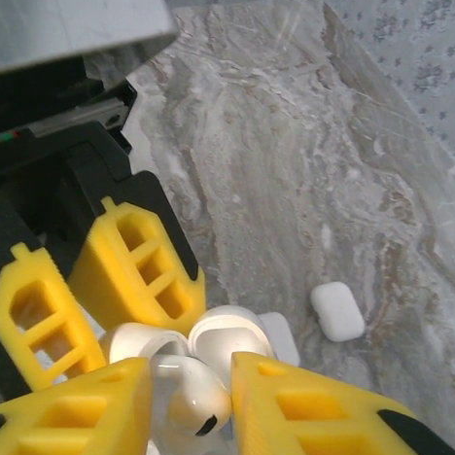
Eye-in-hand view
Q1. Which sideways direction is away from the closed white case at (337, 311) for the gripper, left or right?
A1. Left

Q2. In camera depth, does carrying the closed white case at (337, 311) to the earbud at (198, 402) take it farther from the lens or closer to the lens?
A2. Closer

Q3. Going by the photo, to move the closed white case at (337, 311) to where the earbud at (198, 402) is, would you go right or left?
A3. Left

